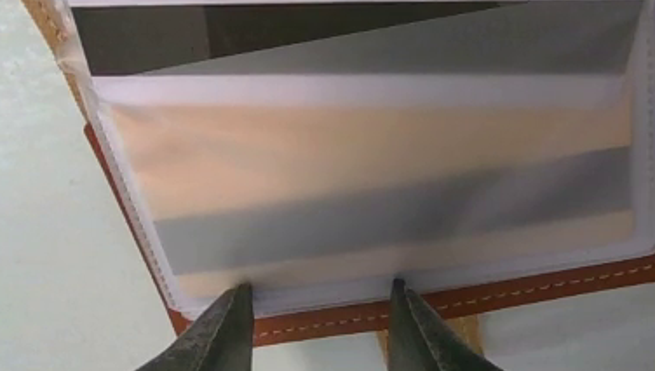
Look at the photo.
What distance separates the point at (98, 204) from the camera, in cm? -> ~15.0 cm
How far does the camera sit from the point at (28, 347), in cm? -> ~16.9 cm
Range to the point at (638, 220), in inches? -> ~5.3 in
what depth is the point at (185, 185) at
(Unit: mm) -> ~134 mm
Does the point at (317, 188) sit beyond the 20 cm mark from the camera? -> no
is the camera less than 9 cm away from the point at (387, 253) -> no
